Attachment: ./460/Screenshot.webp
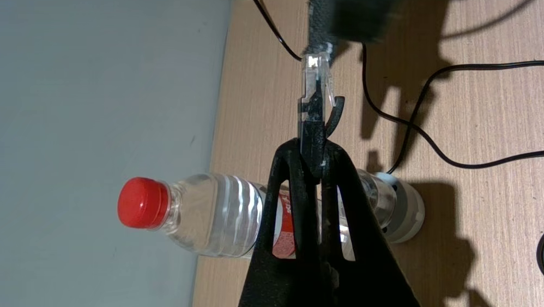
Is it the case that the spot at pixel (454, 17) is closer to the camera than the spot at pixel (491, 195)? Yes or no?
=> no
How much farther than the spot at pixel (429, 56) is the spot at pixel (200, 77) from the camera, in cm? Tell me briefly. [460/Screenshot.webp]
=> Depth difference is 21.5 centimetres.
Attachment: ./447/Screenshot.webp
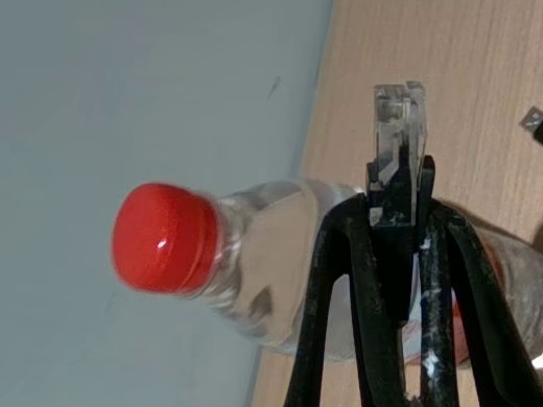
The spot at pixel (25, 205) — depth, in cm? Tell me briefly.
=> I'd say 40.3 centimetres.
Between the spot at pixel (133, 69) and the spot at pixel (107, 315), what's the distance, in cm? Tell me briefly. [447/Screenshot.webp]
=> They're about 15.3 centimetres apart.
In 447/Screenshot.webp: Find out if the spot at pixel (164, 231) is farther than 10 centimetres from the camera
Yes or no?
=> yes
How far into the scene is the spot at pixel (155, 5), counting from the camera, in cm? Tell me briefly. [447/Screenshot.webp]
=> Around 44.6 centimetres.
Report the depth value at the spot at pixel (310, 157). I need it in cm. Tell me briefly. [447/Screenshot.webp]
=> 50.3 centimetres or so.
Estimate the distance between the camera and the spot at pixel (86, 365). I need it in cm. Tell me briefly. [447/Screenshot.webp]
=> About 42.5 centimetres.
